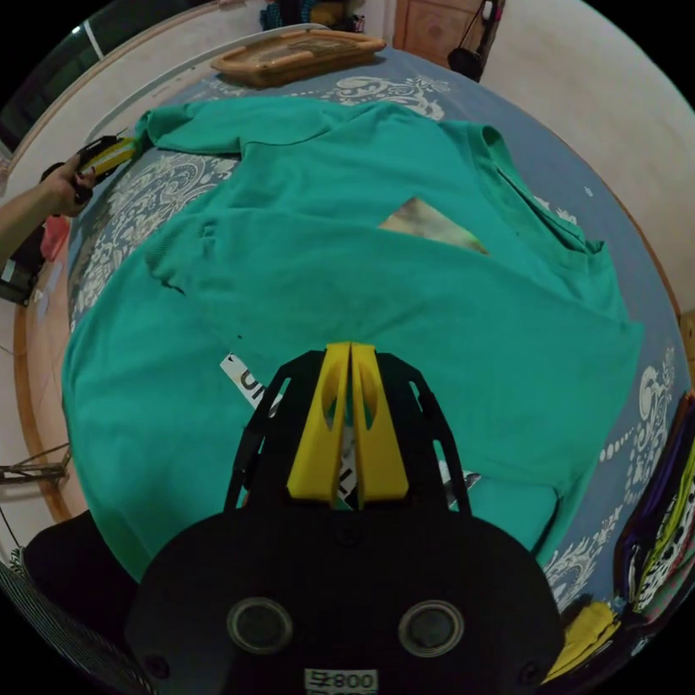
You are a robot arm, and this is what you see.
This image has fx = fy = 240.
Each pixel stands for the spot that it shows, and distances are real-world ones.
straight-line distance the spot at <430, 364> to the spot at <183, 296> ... 8.3 in
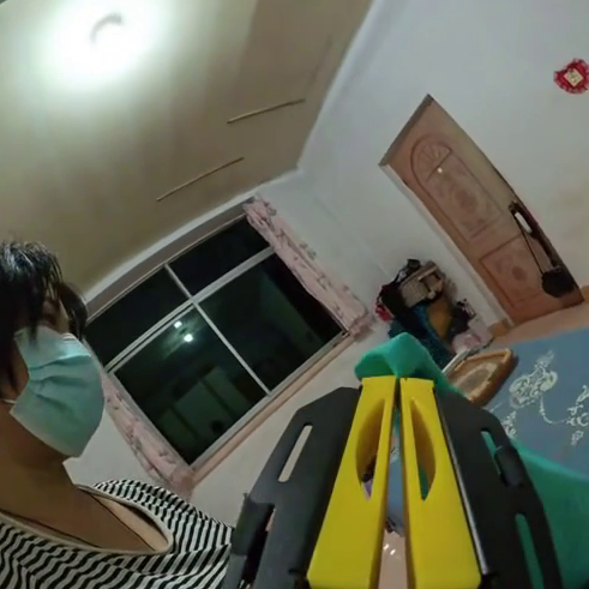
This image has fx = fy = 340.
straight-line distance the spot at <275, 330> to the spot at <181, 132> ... 83.5 in
